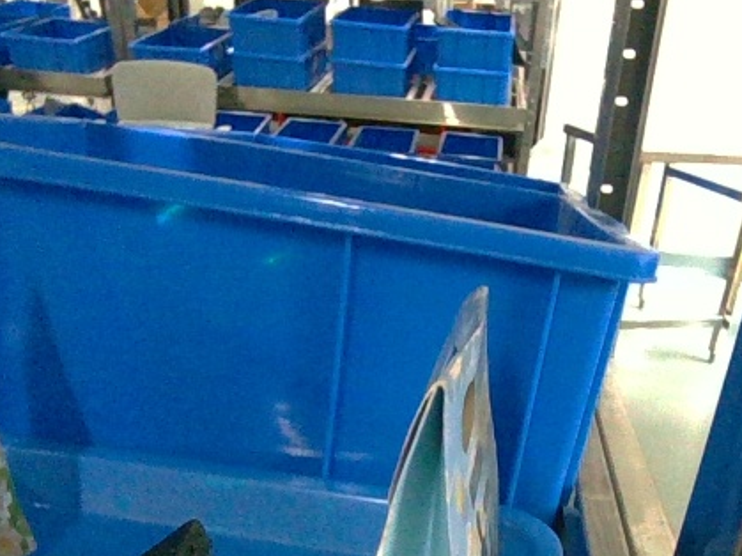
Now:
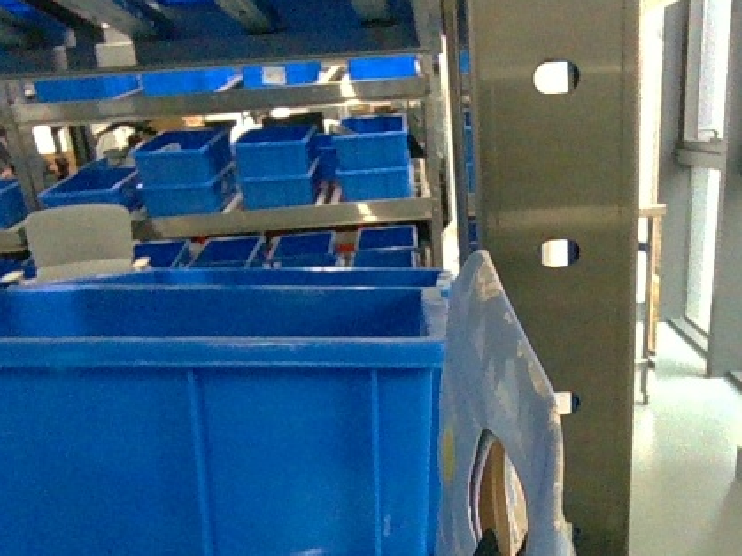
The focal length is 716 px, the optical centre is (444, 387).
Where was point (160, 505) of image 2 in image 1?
[284, 381]
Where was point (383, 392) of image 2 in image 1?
[558, 300]
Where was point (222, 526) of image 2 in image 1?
[347, 416]
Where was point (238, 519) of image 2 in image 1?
[366, 411]
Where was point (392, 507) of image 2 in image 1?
[536, 428]
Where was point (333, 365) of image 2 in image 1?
[510, 258]
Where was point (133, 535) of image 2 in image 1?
[250, 409]
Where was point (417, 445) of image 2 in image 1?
[580, 364]
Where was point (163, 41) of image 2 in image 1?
out of view
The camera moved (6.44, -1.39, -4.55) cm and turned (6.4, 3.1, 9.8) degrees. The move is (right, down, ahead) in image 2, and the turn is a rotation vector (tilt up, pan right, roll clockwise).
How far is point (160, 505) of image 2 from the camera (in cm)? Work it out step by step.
Same point in image 1: (284, 381)
Lens distortion: small
Corrected for the turn = (284, 381) rotated by (-6.4, -3.1, -9.8) degrees = (250, 493)
Disparity in x = 250 - 160 = 90 px
Pixels from centre = 250 - 444 = -194 px
Depth = (focal length * move right - pixels from centre * move ahead) / disparity = (716 * 6.44 - (-194) * (-4.55)) / 90 = (4611.04 - 882.7) / 90 = 3728.34 / 90 = 41.4 cm
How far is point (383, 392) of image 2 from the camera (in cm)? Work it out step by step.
Same point in image 1: (558, 300)
Lens distortion: small
Corrected for the turn = (558, 300) rotated by (-6.4, -3.1, -9.8) degrees = (509, 366)
Disparity in x = 509 - 383 = 126 px
Pixels from centre = 509 - 444 = 65 px
Depth = (focal length * move right - pixels from centre * move ahead) / disparity = (716 * 6.44 - 65 * (-4.55)) / 126 = (4611.04 - (-295.75)) / 126 = 4906.79 / 126 = 38.9 cm
